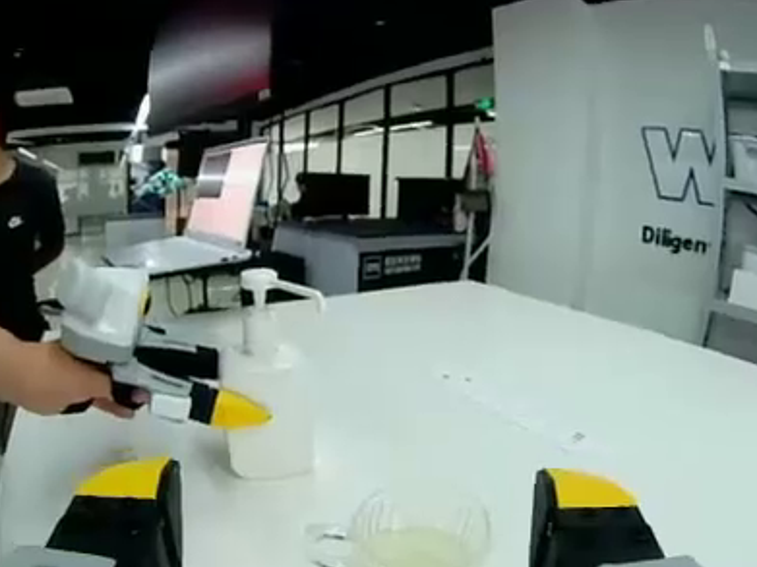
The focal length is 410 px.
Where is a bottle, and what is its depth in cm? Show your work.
Position in the image: (260, 368)
Endpoints: (223, 371), (300, 376)
Size in pixels = sqrt((300 - 223)**2 + (376 - 371)**2) = 77 px
Real size ~ 6.7 cm
Distance = focal length * real size / size in pixels = 410 * 6.7 / 77 = 35.7 cm
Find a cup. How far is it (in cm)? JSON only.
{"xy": [407, 548], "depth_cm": 25.0}
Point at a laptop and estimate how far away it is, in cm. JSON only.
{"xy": [231, 171], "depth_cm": 89.5}
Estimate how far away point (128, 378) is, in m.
0.283
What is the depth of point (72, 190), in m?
4.319
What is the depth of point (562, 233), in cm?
251.7
